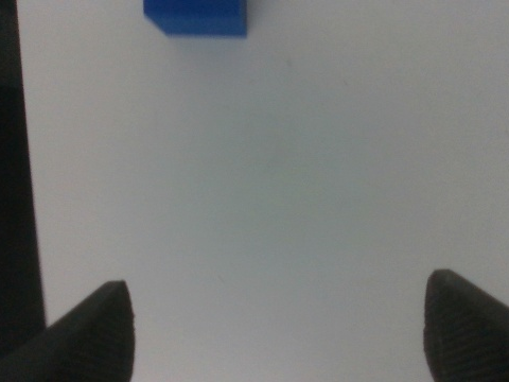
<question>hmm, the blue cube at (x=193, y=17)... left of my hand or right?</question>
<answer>left</answer>
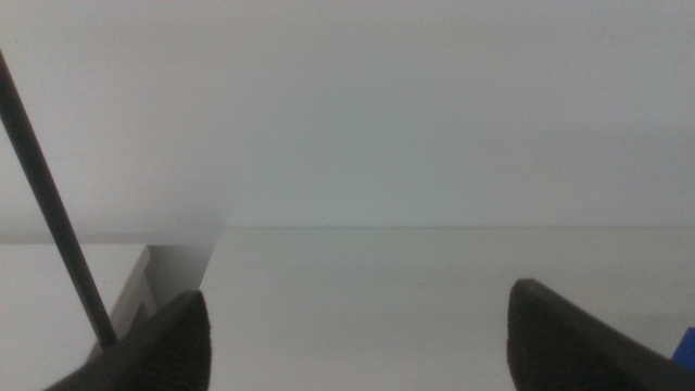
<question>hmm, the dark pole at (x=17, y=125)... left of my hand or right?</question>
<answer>left</answer>
